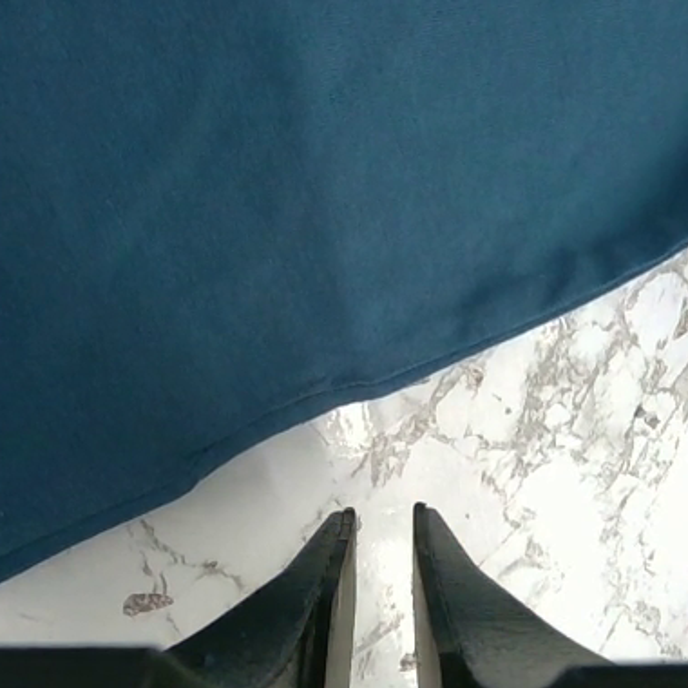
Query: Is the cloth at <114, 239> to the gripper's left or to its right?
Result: Left
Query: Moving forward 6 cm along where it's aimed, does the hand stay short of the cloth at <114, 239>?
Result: No
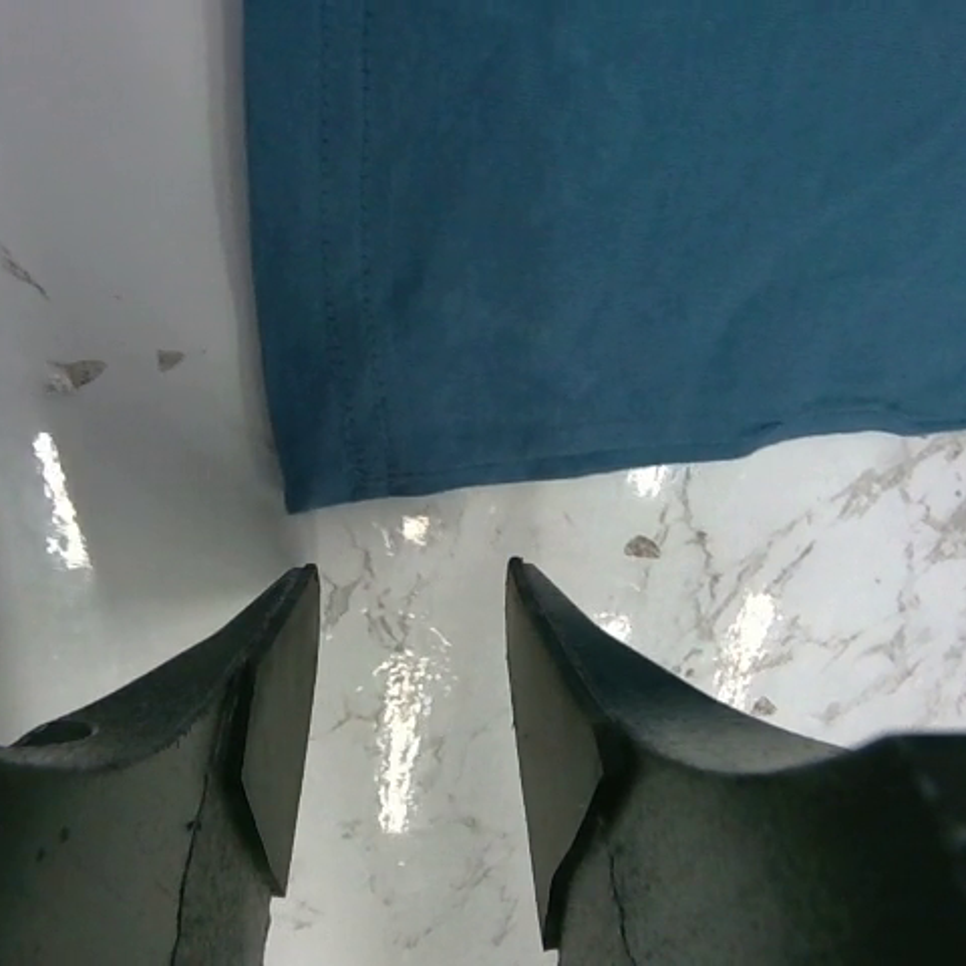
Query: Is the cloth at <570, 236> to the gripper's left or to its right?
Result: Right
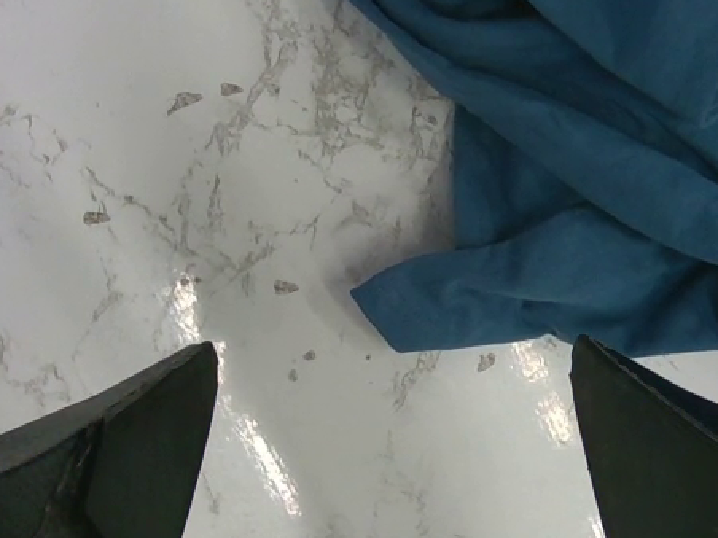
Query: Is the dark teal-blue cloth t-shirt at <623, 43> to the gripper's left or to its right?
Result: Right
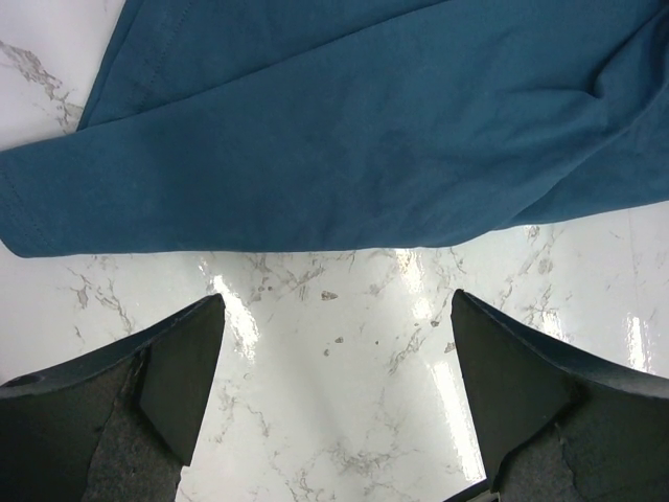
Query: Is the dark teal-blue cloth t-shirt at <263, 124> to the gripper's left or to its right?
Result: Left
